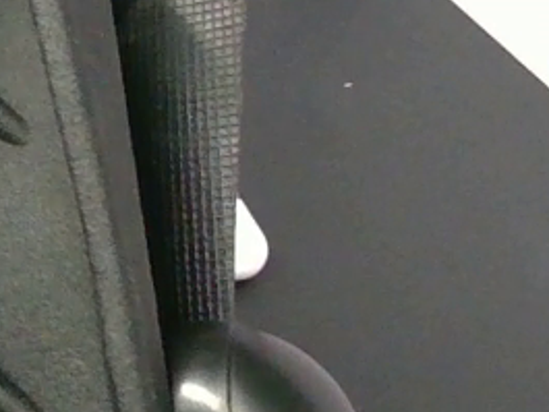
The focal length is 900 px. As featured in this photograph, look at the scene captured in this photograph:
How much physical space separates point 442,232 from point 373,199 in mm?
50

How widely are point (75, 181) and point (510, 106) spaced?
67.0cm

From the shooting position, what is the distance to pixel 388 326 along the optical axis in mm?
511

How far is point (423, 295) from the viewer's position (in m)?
0.54

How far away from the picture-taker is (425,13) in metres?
0.81

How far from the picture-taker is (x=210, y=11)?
0.11 m

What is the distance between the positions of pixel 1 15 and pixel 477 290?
0.48 meters

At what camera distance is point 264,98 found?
25.29 inches

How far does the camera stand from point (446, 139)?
667 mm

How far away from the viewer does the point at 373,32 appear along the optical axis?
75.5cm

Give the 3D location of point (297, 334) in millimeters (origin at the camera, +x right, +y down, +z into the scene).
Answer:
(13, 71, 488)

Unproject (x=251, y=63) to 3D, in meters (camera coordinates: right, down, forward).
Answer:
(-0.016, -0.103, 0.670)

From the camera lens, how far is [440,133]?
2.200 ft

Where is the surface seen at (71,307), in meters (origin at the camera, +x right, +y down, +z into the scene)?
(-0.022, 0.011, 0.096)

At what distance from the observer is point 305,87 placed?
0.67 m
